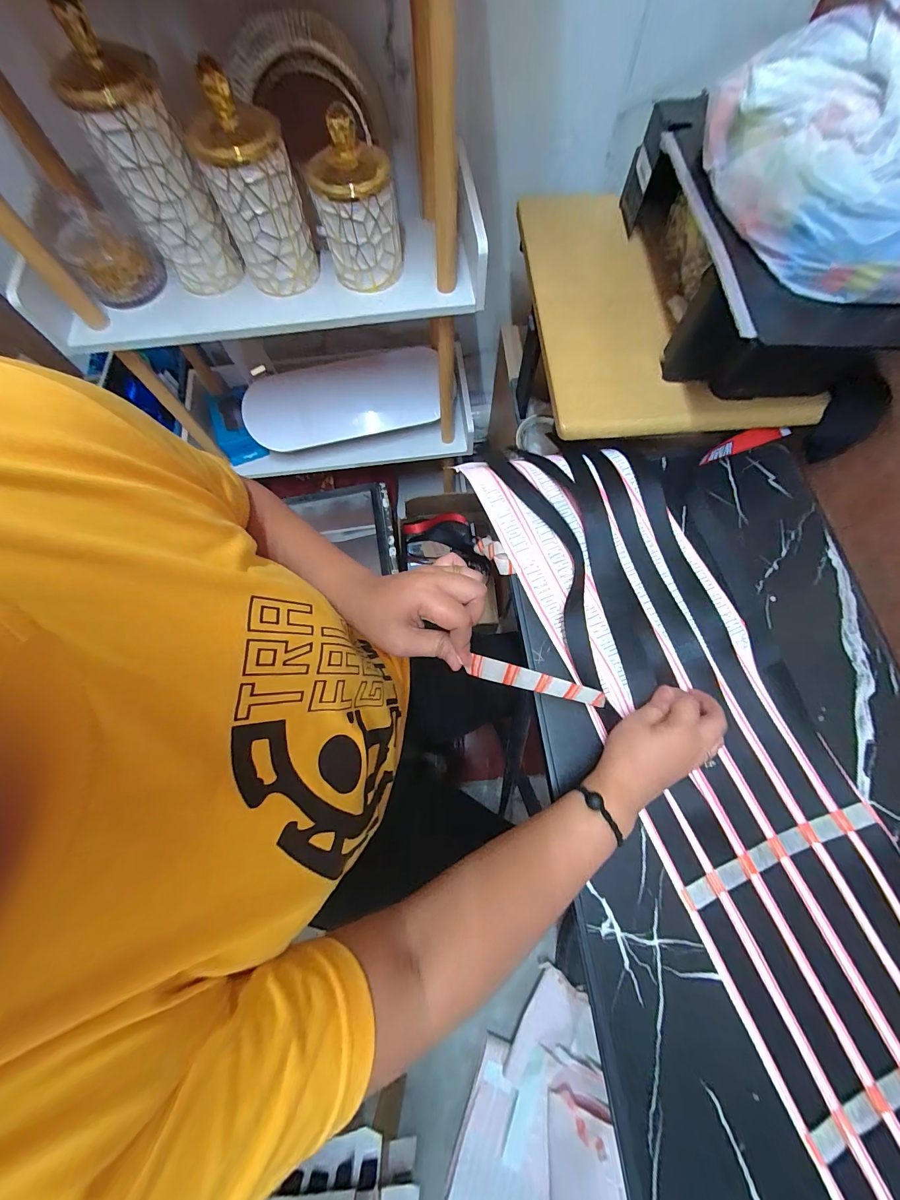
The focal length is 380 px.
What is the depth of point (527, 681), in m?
0.337
